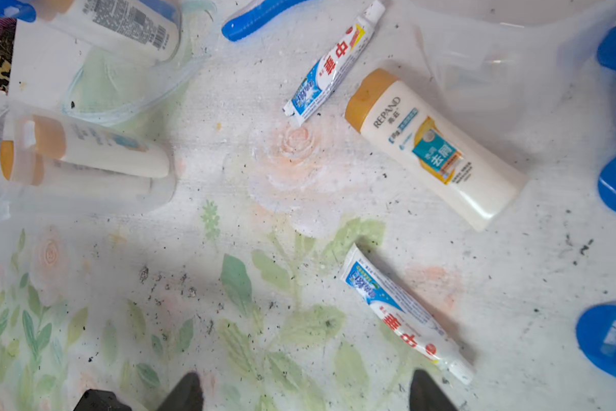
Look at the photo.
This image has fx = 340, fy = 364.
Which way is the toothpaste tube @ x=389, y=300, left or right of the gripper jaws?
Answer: Confirmed: right.
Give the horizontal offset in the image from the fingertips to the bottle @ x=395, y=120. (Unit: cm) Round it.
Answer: About 6 cm to the right, I think.
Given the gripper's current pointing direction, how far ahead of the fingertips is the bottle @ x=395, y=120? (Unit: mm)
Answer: 161 mm from the fingertips.
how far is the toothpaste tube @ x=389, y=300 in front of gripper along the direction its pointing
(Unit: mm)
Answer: Roughly 113 mm ahead of the tips.
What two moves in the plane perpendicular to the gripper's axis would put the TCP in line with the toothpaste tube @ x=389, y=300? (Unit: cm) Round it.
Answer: It's 6 cm to the right and 8 cm down.
